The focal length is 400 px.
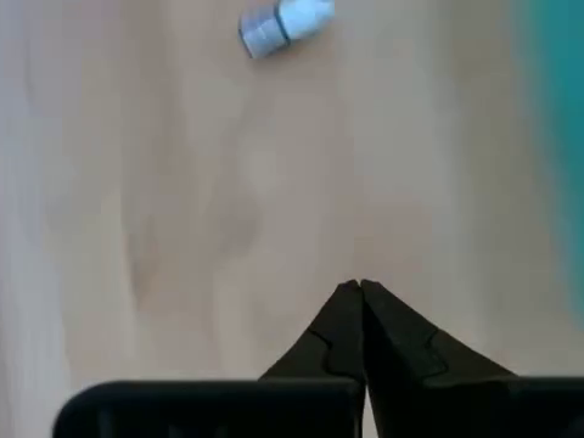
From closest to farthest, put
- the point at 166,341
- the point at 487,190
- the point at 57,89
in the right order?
the point at 487,190 → the point at 166,341 → the point at 57,89

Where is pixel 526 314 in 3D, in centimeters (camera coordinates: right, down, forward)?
(11.1, 4.5, 17.9)

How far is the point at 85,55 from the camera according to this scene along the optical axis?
0.24 meters

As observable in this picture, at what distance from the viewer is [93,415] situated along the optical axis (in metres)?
0.04

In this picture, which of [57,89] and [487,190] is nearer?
[487,190]

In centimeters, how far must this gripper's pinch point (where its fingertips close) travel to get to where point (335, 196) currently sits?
9.9

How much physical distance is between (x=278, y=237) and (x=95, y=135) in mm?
123

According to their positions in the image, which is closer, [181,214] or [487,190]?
[487,190]

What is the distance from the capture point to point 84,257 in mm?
232

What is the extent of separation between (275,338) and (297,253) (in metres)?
0.05

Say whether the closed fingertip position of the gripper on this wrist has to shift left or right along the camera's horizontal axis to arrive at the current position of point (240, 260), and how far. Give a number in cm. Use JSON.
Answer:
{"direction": "left", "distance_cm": 4.5}

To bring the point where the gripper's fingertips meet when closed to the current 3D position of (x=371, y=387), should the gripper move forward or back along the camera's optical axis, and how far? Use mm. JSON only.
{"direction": "back", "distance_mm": 21}

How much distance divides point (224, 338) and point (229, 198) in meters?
0.07

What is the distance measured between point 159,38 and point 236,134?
0.07 meters

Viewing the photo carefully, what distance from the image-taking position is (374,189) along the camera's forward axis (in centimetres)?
19.7

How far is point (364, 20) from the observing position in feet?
0.66

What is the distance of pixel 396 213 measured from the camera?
0.19m

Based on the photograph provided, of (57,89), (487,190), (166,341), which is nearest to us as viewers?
(487,190)

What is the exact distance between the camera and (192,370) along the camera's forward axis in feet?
0.70

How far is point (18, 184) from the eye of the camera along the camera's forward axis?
24.4 cm

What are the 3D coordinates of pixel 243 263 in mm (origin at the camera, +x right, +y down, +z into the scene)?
(-25, 23, 210)

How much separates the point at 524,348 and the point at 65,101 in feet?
0.93

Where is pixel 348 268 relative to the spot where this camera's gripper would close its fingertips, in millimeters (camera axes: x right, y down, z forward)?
(11, 5, 90)

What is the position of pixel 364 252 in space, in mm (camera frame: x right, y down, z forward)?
(37, 17, 197)

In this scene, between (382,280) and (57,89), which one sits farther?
(57,89)

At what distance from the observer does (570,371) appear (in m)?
0.17

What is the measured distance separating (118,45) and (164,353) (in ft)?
0.57
